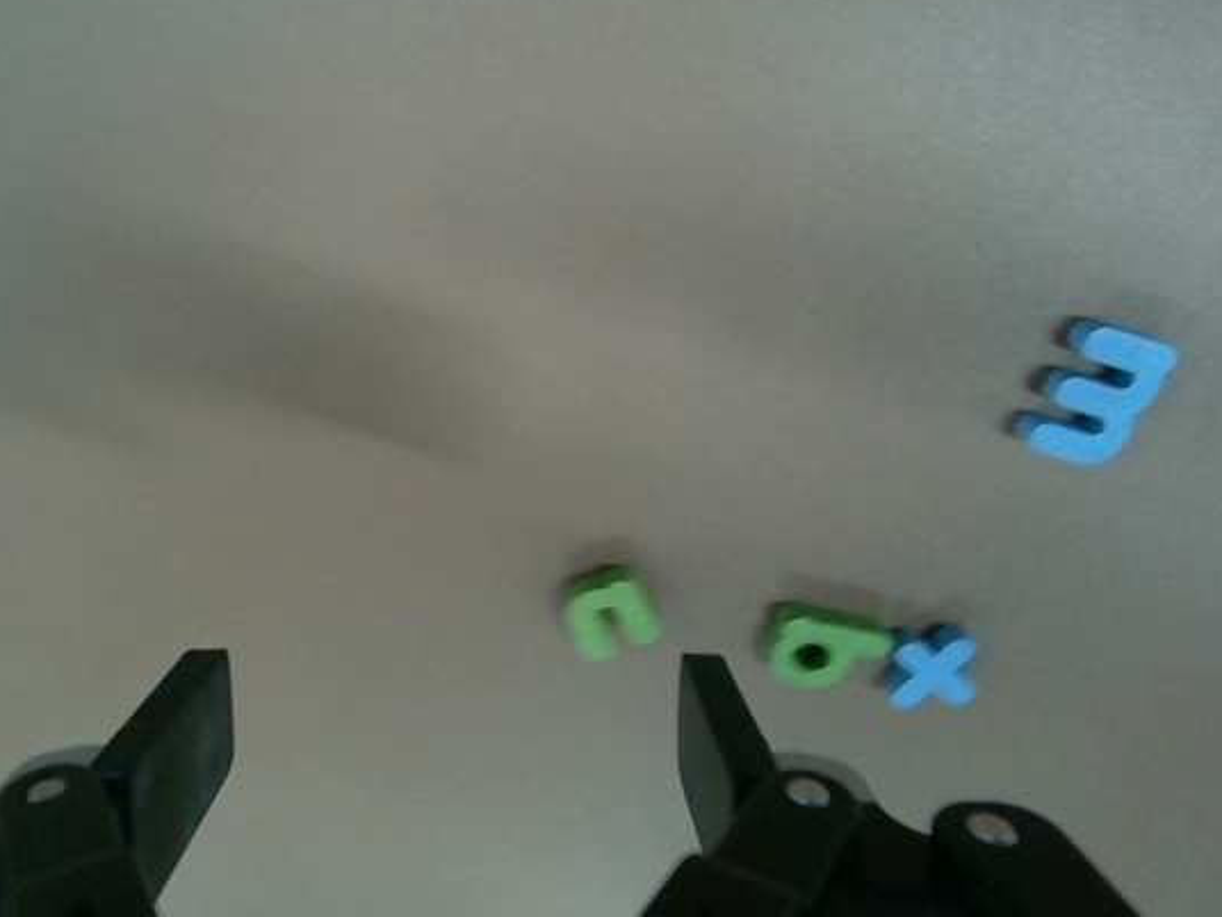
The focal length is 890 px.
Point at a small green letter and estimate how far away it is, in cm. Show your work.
Pixel: (605, 598)
Opposite edges: (566, 626), (648, 597)
Span in pixels = sqrt((648 - 566)**2 + (626 - 597)**2) = 87 px
Real span ~ 2.6 cm
Distance from the camera = focal length * real span / span in pixels = 890 * 2.6 / 87 = 26.6 cm
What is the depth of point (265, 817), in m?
0.310
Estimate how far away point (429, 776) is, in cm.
29.8
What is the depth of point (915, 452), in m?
0.243
